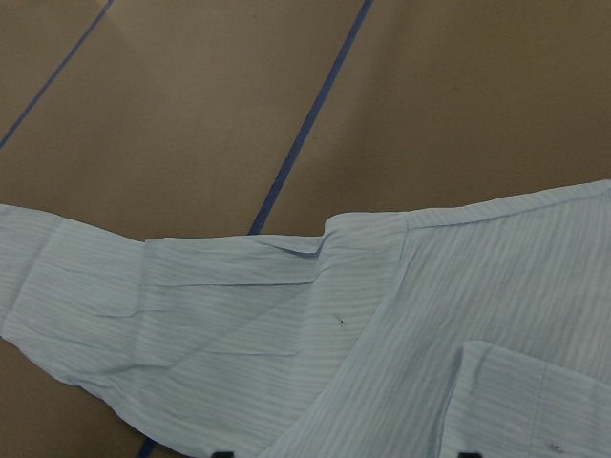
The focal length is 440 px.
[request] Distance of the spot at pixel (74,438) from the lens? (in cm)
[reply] That's 33.8 centimeters.
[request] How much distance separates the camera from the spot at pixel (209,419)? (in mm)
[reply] It's about 312 millimeters away.
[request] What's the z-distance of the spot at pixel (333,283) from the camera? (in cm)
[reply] It's roughly 33.0 centimeters from the lens.
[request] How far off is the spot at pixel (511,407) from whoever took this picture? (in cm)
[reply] It's about 25.9 centimeters away.
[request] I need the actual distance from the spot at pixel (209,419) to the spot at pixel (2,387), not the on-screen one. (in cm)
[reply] approx 20.5 centimeters
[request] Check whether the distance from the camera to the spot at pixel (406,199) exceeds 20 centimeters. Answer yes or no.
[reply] yes
